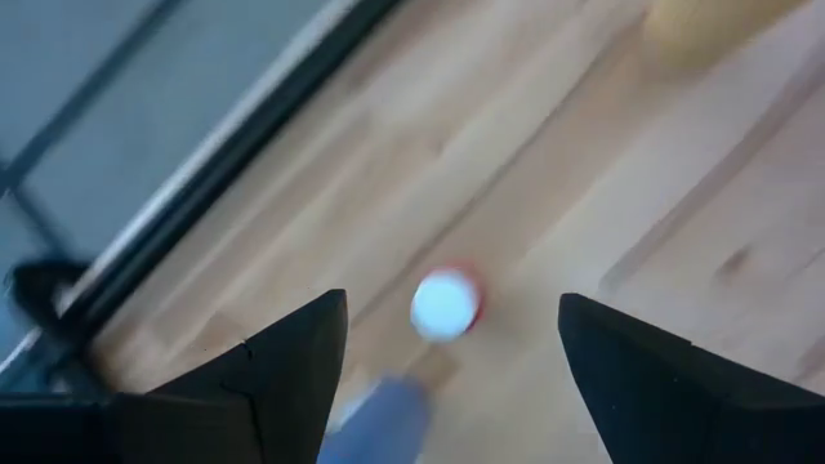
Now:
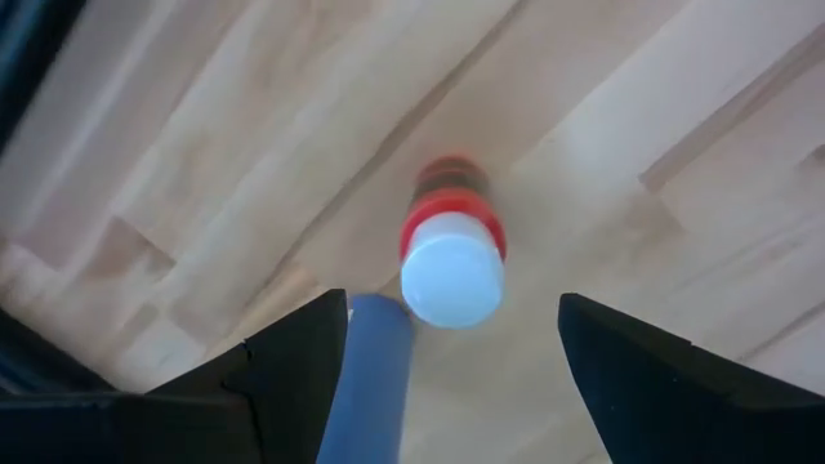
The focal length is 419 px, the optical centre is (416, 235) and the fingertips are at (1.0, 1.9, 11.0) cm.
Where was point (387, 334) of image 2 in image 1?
[406, 403]
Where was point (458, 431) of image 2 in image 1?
out of view
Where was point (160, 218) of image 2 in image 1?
[248, 311]
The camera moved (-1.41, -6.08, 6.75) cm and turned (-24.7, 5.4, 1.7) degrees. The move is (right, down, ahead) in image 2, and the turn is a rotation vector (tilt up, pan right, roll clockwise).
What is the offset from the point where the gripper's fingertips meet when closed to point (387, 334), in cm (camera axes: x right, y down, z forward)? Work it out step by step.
Same point in image 1: (406, 403)
Lens distortion: small
Corrected for the turn = (406, 403) rotated by (24.7, -5.4, -1.7) degrees = (370, 215)
Parallax in y = 215 − 334 = -119 px
Pixels from centre = 215 − 235 = -20 px
Depth = (focal length × move down − pixels from centre × move ahead) ÷ parallax = (419 × (-6.08) − (-20) × 6.75) ÷ (-119) = (-2547.52 − (-135)) ÷ (-119) = -2412.52 ÷ (-119) = 20.3 cm
Right of the camera = (x − centre x) × depth ÷ focal length = (387 − 416) × 20.3 ÷ 419 = -1.4 cm
Down from the camera = (y − centre y) × depth ÷ focal length = (334 − 235) × 20.3 ÷ 419 = 4.8 cm
From the fingertips = (right, down, depth) − fingertips = (-1.4, 4.8, 20.3) − (1.0, 1.9, 11.0) = (-2.4, 2.9, 9.3) cm
If I closed now, would that point be between the fingertips? no
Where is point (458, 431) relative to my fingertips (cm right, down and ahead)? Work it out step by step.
Same point in image 1: out of view, so can't triangulate
Depth by eye ≈ 25.1 cm
Right of the camera = (x − centre x) × depth ÷ focal length = (458 − 416) × 25.1 ÷ 419 = 2.5 cm
Down from the camera = (y − centre y) × depth ÷ focal length = (431 − 235) × 25.1 ÷ 419 = 11.7 cm
From the fingertips = (right, down, depth) − fingertips = (2.5, 11.7, 25.1) − (1.0, 1.9, 11.0) = (1.5, 9.8, 14.1) cm
If I closed now, would that point be between the fingertips? no
